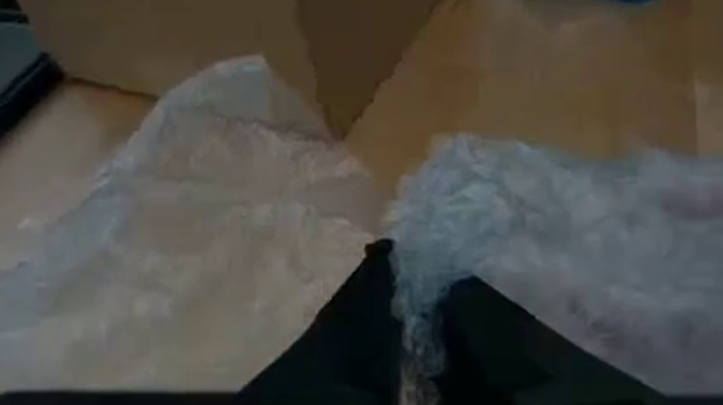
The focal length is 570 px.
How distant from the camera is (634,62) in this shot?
1.254 feet

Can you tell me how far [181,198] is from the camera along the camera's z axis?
350 mm

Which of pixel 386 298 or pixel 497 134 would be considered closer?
pixel 386 298

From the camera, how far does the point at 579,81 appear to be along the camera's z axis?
14.87 inches

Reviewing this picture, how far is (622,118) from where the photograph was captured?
0.351 metres

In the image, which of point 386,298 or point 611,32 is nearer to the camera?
point 386,298

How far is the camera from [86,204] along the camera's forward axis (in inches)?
14.50

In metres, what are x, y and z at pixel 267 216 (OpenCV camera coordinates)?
(-0.055, 0.008, 0.334)

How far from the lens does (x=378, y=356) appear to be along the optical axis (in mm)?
65

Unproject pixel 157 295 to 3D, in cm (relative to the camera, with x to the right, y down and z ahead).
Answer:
(-11.3, 5.1, 31.5)

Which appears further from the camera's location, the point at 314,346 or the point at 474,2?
the point at 474,2

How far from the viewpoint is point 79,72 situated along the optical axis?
45.5 centimetres

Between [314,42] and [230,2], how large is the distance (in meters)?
0.053

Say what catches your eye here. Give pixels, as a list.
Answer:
- bubble wrap [644,246]

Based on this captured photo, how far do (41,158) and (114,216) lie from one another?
101 millimetres

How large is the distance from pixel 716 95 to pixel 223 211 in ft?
1.022

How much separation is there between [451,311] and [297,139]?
0.291 m

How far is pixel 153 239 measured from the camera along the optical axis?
339 millimetres
